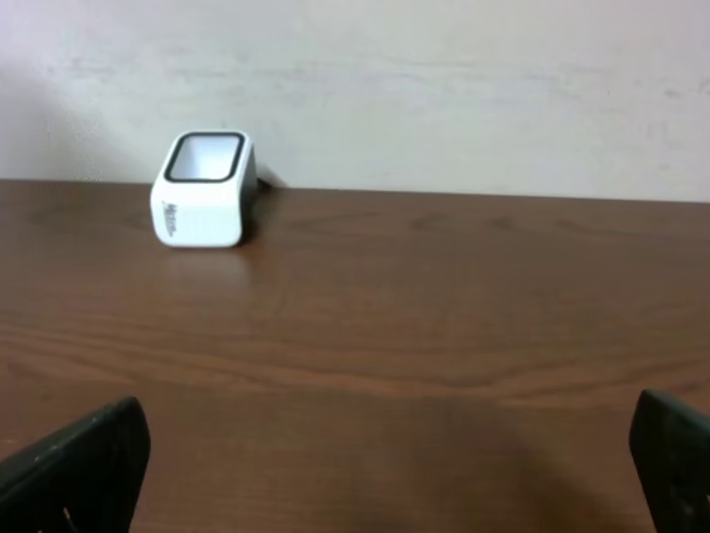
the white barcode scanner depth along approach from the gripper tips - 38 centimeters
sideways offset of the white barcode scanner from fingertips - Left by 17 centimeters
